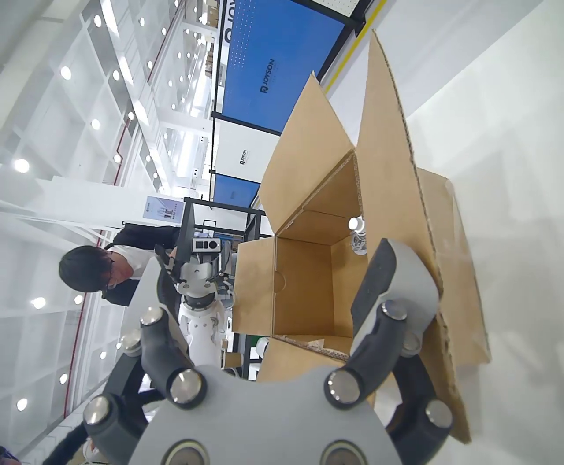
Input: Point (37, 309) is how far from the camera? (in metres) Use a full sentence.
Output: The depth at point (37, 309) is 3.332 m.
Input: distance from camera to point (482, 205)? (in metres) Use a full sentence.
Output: Point (482, 205) appears at a camera distance of 0.242 m.
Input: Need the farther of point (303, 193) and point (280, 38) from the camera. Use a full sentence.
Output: Seen from the camera, of point (303, 193) and point (280, 38) the further one is point (280, 38).
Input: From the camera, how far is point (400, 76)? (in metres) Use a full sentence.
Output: From where the picture was taken, point (400, 76) is about 1.246 m away.
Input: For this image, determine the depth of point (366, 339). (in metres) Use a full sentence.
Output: The picture puts point (366, 339) at a depth of 0.072 m.
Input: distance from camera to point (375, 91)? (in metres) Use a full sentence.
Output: From where the picture was taken, point (375, 91) is about 0.138 m away.
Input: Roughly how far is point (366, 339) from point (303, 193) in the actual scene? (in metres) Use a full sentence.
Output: The Euclidean distance from point (366, 339) to point (303, 193) measures 0.305 m.
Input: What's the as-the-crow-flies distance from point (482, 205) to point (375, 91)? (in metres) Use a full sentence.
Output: A straight line from point (482, 205) to point (375, 91) would be 0.218 m long.
